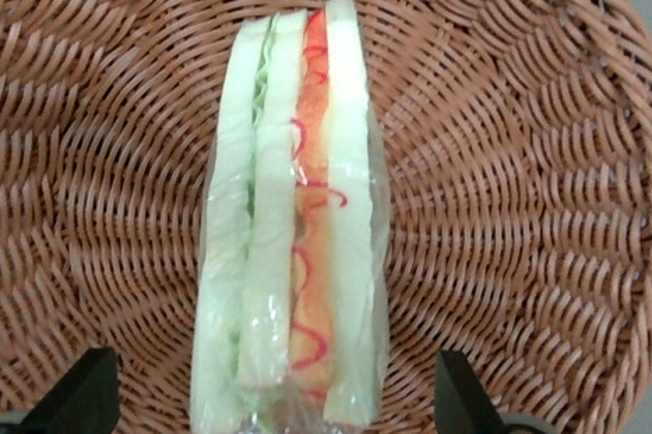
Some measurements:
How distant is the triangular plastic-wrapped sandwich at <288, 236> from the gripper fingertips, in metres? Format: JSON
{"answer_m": 0.043}

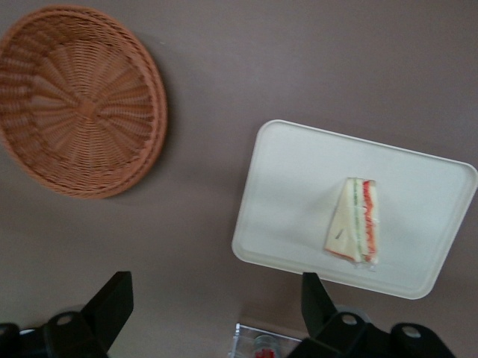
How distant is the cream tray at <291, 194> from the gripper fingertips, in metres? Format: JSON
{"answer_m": 0.366}

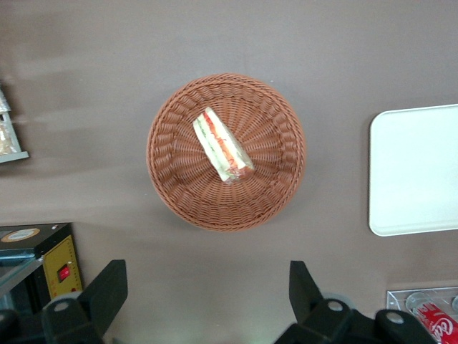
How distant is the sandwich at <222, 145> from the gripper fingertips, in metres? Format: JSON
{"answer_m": 0.315}

